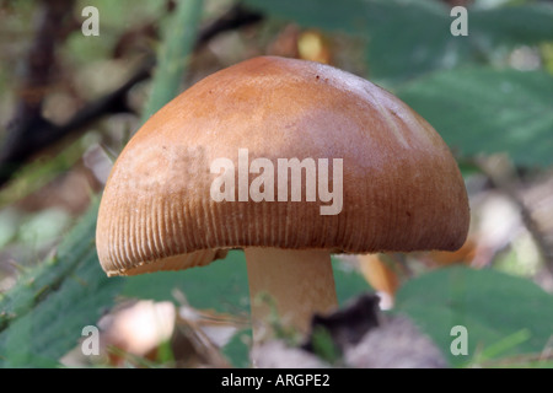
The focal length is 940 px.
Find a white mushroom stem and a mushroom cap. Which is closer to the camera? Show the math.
White mushroom stem: at (289, 286), depth ≈ 16.9 cm
Mushroom cap: at (273, 130), depth ≈ 14.7 cm
Depths: 14.7 < 16.9
Closer: mushroom cap
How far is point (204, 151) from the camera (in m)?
0.147
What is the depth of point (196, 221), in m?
0.147
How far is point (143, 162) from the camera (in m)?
0.152
